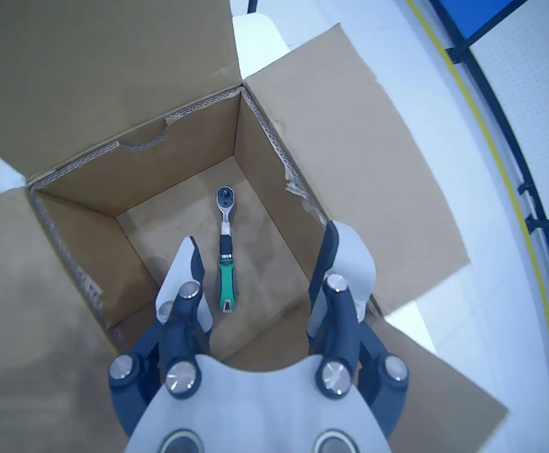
Query: Which is more close to camera, the ratchet wrench @ <224, 252> or the open cardboard box @ <343, 128>?
Result: the open cardboard box
Query: Which is more close to camera, the spot at pixel <105, 351> or the spot at pixel <85, 37>?
Result: the spot at pixel <85, 37>
Query: Which is more close to camera, the spot at pixel <434, 54> or the spot at pixel <92, 410>?
Result: the spot at pixel <92, 410>
Query: Which is more close to camera, the spot at pixel <113, 142> or the spot at pixel <326, 368>?
Result: the spot at pixel <326, 368>
Query: Need depth of the spot at pixel <283, 235> from the camera. Give it in inches.
Result: approximately 14.1 in
Query: Could you work out the distance between the open cardboard box @ <343, 128> and the ratchet wrench @ <224, 252> in inches?
Result: approximately 9.3 in
